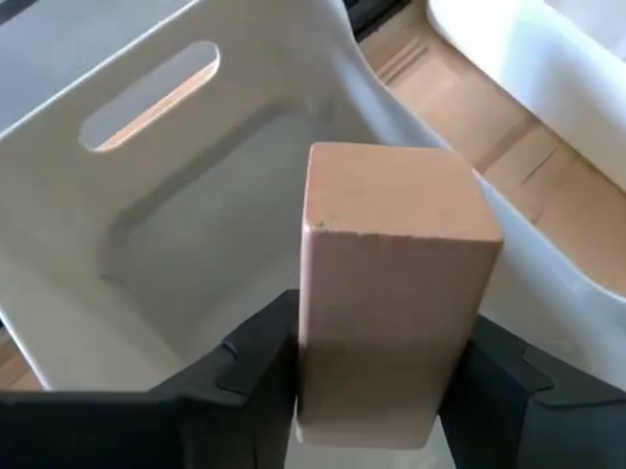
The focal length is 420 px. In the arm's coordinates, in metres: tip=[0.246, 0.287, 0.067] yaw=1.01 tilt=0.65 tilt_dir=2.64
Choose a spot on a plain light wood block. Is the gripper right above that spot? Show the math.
Plain light wood block: at (393, 262)
Spot straight below the gripper: (366, 312)
Offset right in the picture ≈ 0.003 m
Offset up in the picture ≈ 0.002 m
Picture right, in the arm's axes = (cos(yaw), sin(yaw)) = (cos(1.01), sin(1.01)) = (0.532, 0.847)
Picture up, in the arm's axes = (-sin(yaw), cos(yaw)) = (-0.847, 0.532)
Move = offset right * picture right + offset up * picture up = 0.003 * (0.532, 0.847) + 0.002 * (-0.847, 0.532) = (0.000, 0.004) m
New position = tip + move = (0.246, 0.287) + (0.000, 0.004) = (0.246, 0.291) m
Length of the move = sqrt(0.000^2 + 0.004^2) = 0.004 m
Lined up (within 0.02 m)? 0.004 < 0.02, so yes
